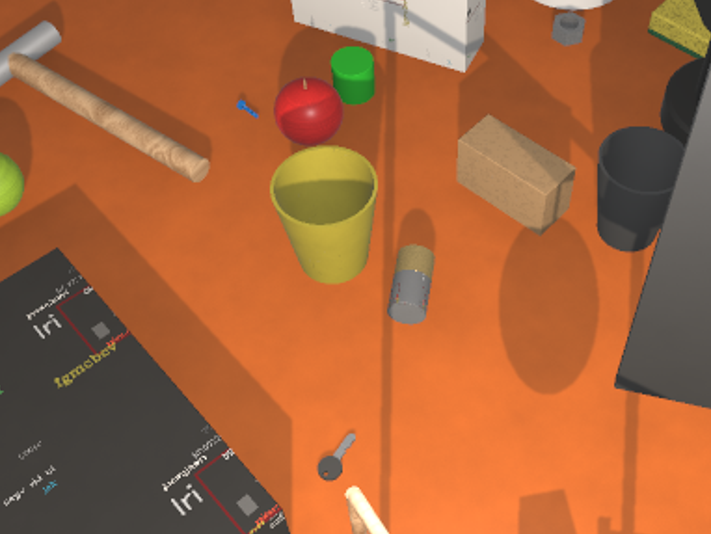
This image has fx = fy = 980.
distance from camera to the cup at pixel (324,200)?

34.3 inches

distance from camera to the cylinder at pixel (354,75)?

37.8 inches

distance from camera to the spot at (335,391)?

31.6 inches

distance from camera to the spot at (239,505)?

27.3 inches

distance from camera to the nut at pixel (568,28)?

41.0 inches

